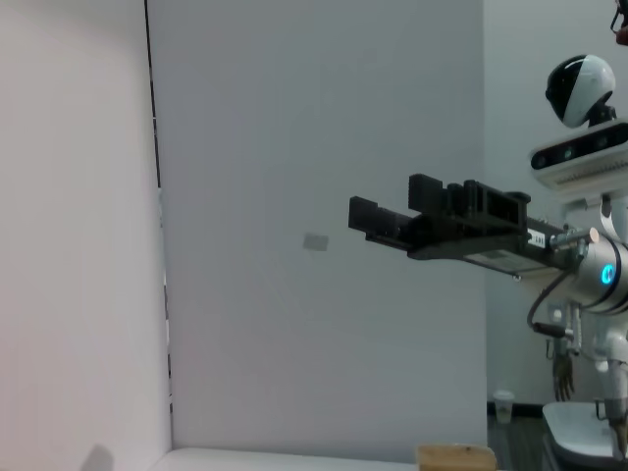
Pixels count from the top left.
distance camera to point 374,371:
0.725 meters
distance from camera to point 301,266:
0.730 meters
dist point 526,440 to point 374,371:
1.487 meters
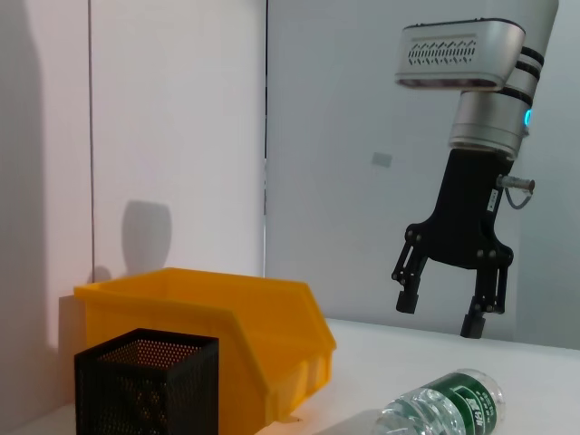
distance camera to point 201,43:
0.743 meters
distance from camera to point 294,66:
0.907 meters
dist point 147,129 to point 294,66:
0.350 meters
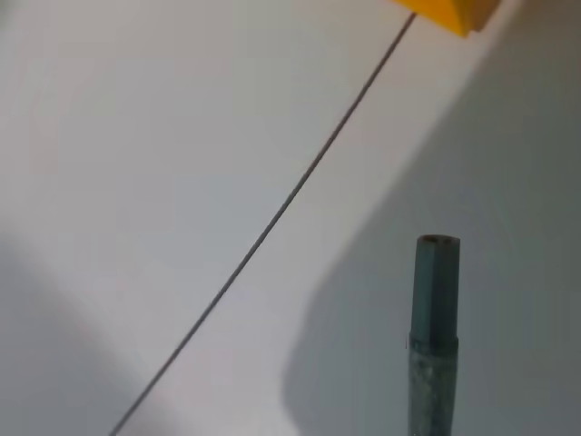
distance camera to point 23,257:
0.531 meters
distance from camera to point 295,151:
0.412 meters
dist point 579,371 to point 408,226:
0.131 meters
